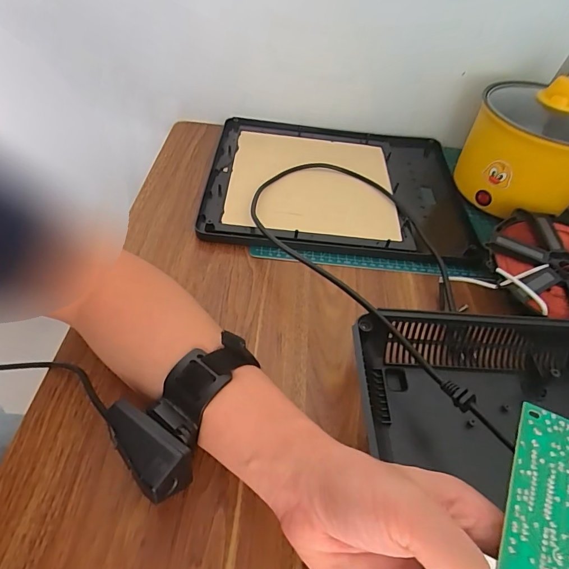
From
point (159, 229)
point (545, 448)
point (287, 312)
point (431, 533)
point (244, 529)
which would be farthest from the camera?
point (159, 229)

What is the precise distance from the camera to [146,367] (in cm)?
28.0

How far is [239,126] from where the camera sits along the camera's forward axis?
0.63m

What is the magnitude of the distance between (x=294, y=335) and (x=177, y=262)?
15.4cm

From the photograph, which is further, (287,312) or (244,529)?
(287,312)

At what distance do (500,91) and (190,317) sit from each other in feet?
1.69

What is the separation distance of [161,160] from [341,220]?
27.4 centimetres

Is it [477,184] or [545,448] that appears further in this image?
[477,184]

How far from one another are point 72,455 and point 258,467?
15.6cm

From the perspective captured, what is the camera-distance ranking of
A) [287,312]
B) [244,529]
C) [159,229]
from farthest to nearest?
[159,229]
[287,312]
[244,529]

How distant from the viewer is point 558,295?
41.8 cm

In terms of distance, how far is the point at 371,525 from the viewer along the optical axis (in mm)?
182

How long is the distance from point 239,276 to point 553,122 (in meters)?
0.47

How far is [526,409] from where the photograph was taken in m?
0.22

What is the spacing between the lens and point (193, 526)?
10.80 inches

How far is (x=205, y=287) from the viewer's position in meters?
0.41

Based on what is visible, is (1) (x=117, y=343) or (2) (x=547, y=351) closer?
(1) (x=117, y=343)

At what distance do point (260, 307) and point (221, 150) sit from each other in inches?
11.61

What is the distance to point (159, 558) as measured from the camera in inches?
10.24

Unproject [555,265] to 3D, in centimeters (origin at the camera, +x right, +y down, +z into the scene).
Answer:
(29.8, -2.1, 43.1)

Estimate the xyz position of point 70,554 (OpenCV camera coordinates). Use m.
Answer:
(-0.139, 0.176, 0.256)

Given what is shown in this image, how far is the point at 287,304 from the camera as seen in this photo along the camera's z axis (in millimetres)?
412

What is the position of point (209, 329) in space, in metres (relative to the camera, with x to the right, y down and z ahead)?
(-0.056, 0.034, 0.291)
